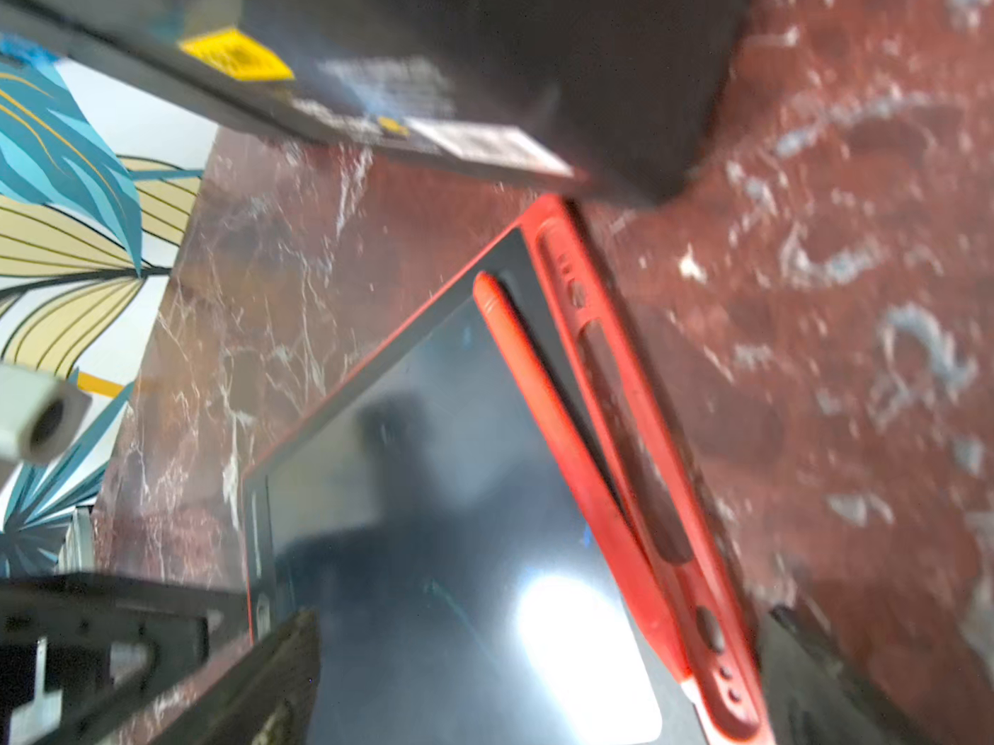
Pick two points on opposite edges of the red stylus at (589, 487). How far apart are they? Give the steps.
Real size: about 11.3 cm
Opposite edges: (482, 272), (685, 680)
Size in the image = sqrt((685 - 482)^2 + (680 - 272)^2) = 456 px
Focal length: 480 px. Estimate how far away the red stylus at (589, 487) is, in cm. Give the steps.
Distance = focal length * real size / size in the image = 480 * 11.3 / 456 = 11.9 cm
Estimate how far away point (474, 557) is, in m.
0.145
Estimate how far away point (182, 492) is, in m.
0.317
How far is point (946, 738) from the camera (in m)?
0.080
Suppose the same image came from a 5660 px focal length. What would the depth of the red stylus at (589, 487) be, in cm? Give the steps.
Distance = focal length * real size / size in the image = 5660 * 11.3 / 456 = 140.3 cm
